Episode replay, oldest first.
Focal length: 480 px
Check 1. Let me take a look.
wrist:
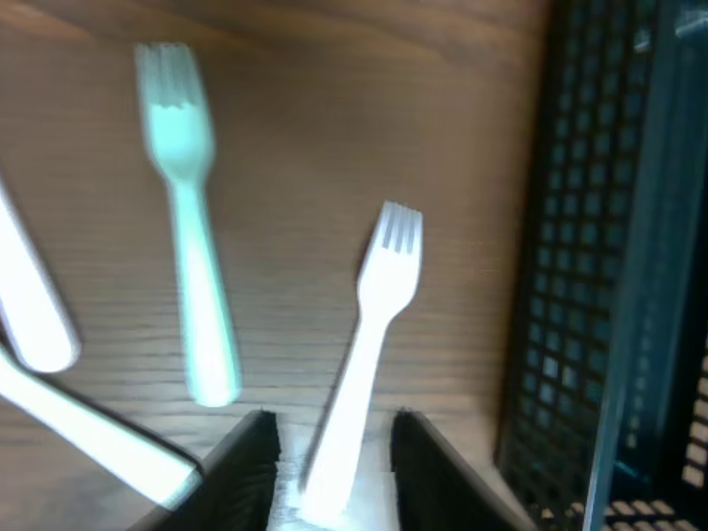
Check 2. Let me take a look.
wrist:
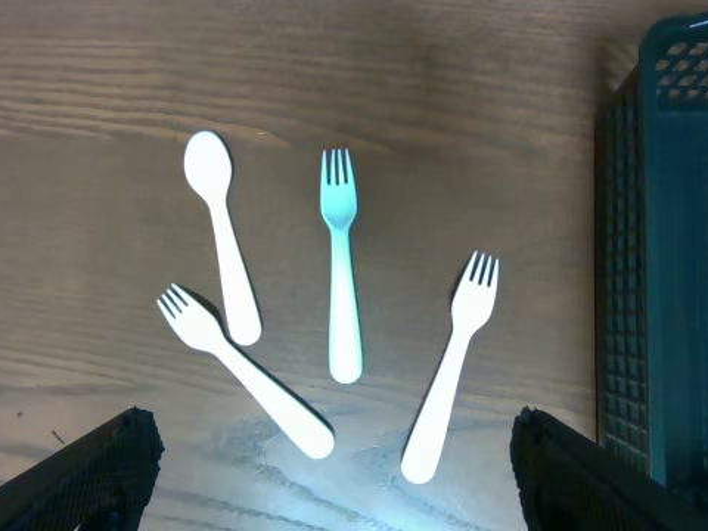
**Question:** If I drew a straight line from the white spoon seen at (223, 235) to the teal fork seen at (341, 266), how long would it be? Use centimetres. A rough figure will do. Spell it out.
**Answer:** nine centimetres

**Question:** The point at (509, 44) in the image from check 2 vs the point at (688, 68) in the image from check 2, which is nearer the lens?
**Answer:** the point at (688, 68) in the image from check 2

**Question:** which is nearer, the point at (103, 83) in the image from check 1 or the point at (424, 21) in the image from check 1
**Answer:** the point at (103, 83) in the image from check 1

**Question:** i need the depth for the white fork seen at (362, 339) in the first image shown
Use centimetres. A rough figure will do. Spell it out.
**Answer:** twenty-four centimetres

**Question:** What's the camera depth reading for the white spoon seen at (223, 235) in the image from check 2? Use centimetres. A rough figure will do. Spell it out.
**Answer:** thirty-four centimetres

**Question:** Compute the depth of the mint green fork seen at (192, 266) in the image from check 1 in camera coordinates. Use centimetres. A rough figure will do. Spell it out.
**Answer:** twenty-two centimetres

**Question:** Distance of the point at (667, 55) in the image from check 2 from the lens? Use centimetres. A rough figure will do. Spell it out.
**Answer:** twenty-eight centimetres

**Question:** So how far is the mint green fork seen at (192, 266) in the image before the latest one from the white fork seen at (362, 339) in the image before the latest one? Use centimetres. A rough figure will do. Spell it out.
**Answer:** nine centimetres

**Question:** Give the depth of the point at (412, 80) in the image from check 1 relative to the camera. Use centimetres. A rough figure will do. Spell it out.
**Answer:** twenty-three centimetres

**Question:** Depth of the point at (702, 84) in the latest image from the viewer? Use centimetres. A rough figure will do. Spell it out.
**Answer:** thirty-one centimetres

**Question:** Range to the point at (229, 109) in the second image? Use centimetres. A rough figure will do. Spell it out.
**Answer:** thirty-five centimetres

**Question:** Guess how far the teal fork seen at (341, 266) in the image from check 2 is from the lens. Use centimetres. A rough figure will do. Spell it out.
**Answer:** thirty-four centimetres

